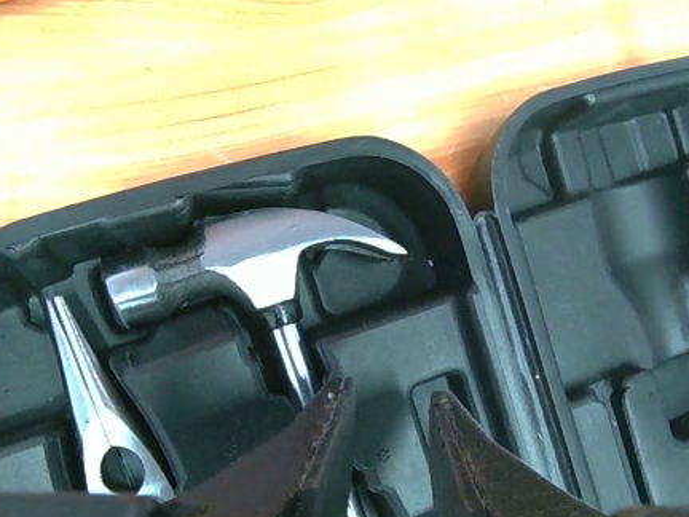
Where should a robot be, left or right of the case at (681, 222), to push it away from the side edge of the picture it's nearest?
Right
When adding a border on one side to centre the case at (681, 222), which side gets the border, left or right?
Right
